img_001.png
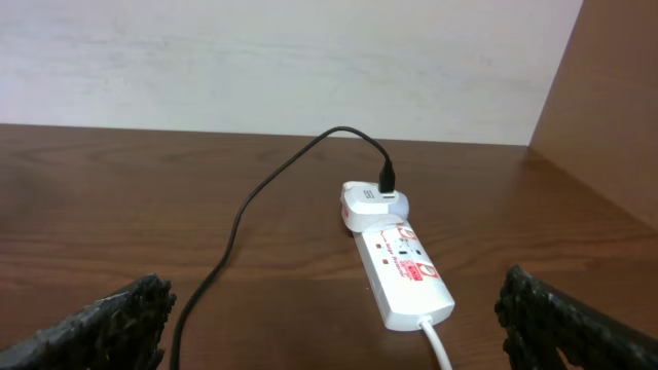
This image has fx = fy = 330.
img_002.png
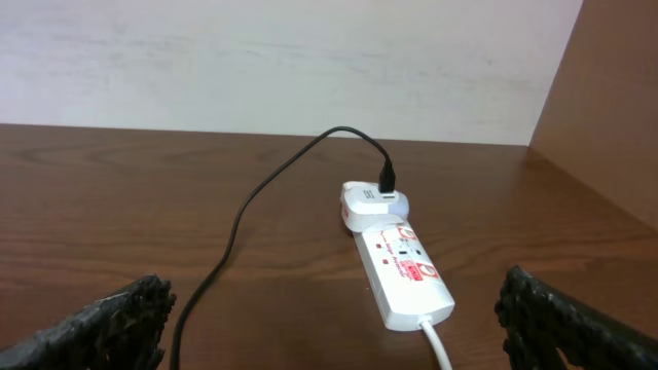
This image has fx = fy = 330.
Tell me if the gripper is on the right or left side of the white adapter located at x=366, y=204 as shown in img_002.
Left.
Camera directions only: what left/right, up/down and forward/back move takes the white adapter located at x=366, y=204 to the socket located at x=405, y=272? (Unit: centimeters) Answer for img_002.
Right: 3.0cm / down: 6.0cm / back: 4.5cm.
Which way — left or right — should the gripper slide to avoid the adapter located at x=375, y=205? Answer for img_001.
Left.
